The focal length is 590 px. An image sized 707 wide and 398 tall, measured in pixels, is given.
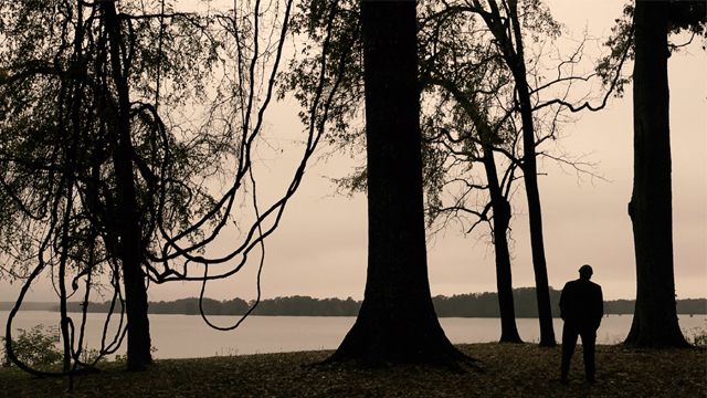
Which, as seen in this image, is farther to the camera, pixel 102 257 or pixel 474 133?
pixel 474 133

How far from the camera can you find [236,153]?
4688mm

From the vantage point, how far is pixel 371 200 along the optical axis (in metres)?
9.02

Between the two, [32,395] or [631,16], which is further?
[631,16]

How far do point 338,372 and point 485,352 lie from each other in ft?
17.0

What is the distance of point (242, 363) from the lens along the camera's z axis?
1134 cm

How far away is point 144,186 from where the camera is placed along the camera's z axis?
39.2ft

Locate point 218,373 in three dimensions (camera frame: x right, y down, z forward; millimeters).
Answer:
(-2186, 2810, 9594)

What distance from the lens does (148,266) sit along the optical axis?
3.49 metres

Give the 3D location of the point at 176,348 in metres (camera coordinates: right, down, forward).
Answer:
(-13.09, 11.05, 43.84)

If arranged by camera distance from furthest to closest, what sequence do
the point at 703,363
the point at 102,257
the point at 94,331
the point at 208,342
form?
1. the point at 94,331
2. the point at 208,342
3. the point at 102,257
4. the point at 703,363

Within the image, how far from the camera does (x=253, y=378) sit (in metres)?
8.73

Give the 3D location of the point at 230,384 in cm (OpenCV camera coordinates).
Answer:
(-175, 262, 842)

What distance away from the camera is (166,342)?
58.1 meters

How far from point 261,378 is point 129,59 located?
636 centimetres

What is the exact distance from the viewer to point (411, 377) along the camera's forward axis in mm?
7918

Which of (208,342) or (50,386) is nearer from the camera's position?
(50,386)

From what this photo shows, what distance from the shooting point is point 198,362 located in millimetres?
13008

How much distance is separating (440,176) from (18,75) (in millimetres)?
11726

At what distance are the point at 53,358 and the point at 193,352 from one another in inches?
736

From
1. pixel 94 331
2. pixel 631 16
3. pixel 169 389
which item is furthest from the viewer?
pixel 94 331

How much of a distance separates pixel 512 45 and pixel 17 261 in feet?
41.9

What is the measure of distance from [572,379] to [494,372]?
44.7 inches
